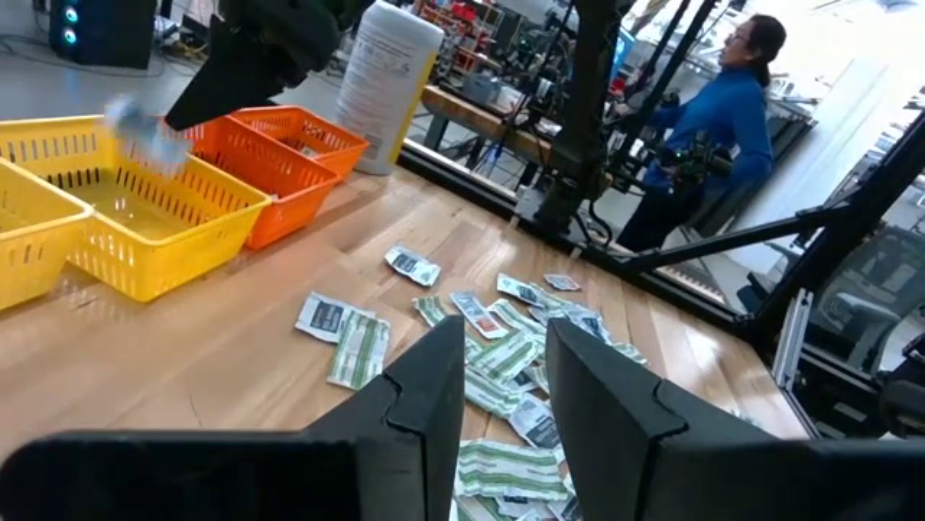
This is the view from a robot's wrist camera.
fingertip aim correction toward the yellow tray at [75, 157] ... 30.5 cm to the left / 1.3 cm up
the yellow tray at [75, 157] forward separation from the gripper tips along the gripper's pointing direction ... 25.8 cm
